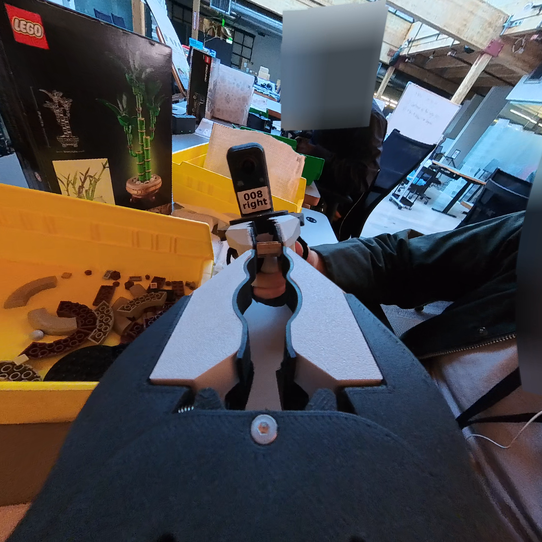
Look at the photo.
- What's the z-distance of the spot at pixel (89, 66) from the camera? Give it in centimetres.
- approximately 26.2 cm
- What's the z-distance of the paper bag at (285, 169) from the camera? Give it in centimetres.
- approximately 59.0 cm
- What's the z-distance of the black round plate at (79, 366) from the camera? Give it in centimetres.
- approximately 21.6 cm
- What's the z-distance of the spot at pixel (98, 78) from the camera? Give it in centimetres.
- approximately 27.3 cm
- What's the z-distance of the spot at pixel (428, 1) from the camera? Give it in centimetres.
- approximately 389.5 cm
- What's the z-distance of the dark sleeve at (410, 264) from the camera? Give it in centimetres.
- approximately 39.9 cm
